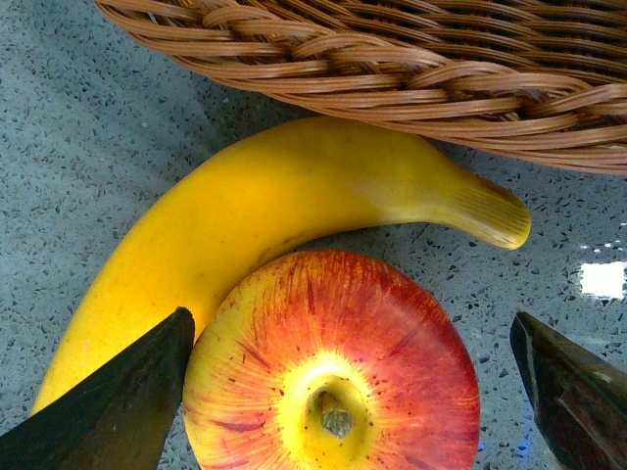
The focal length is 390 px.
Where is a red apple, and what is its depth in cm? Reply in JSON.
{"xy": [329, 362], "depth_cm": 8.2}
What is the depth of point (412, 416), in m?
0.080
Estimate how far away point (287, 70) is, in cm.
8.7
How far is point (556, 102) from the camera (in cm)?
7.7
